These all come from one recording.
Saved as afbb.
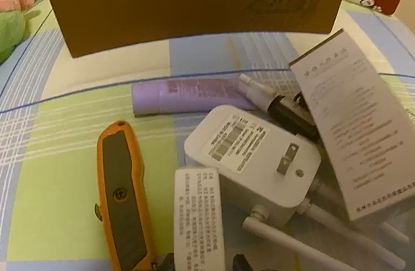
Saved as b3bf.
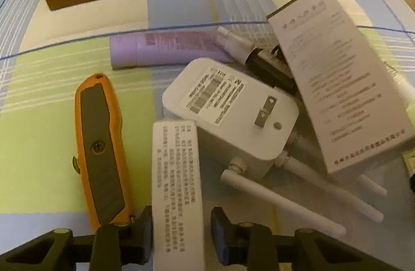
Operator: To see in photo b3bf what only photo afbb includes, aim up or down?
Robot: up
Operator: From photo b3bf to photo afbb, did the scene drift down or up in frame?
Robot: down
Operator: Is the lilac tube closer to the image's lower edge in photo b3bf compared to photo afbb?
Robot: no
